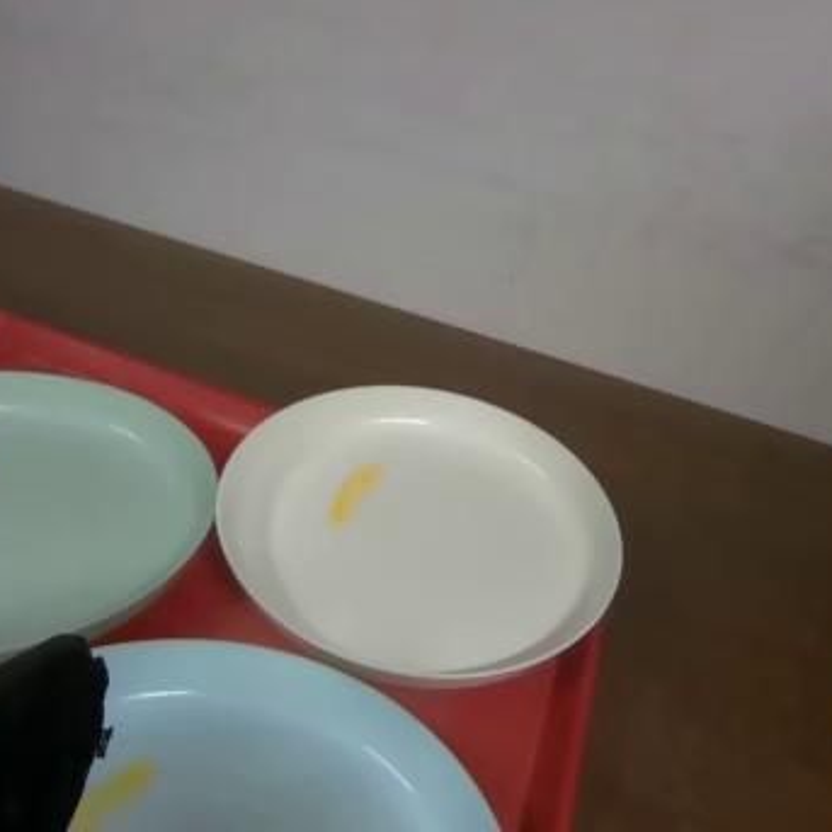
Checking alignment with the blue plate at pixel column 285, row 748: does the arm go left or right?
left
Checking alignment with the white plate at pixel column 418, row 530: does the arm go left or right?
left
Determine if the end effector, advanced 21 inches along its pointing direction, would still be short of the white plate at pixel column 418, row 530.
no
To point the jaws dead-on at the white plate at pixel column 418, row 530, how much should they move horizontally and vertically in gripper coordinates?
left: 0.027 metres and down: 0.149 metres
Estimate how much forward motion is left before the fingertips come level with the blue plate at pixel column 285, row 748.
0.125 metres
